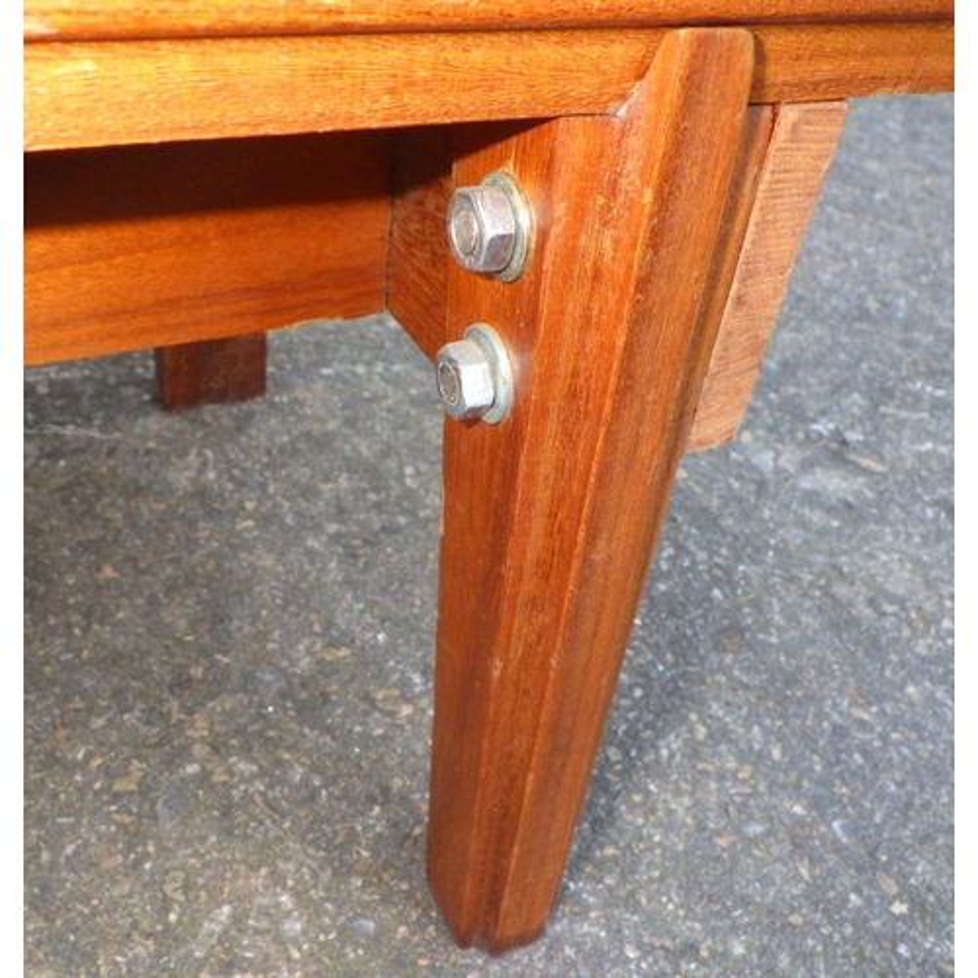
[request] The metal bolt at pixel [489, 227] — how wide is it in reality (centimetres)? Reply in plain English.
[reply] In reality, the metal bolt at pixel [489, 227] is 2 cm wide.
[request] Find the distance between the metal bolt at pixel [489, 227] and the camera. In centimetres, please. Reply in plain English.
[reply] The z-distance from the camera to the metal bolt at pixel [489, 227] is 37 cm.
